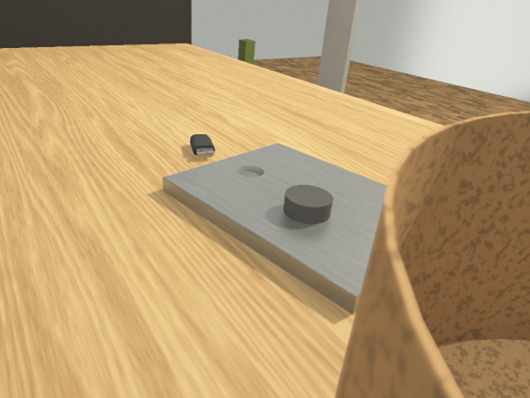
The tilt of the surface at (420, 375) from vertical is 0°.
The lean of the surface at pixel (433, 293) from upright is 0°.
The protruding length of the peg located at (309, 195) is 11 mm.
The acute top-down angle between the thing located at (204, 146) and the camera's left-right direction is 74°.
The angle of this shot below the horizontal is 28°.
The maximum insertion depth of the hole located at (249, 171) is 3 mm.
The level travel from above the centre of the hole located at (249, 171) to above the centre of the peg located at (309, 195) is 64 mm.
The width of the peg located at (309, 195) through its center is 28 mm.
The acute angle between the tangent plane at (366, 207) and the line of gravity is 90°.
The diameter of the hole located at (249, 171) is 20 mm.
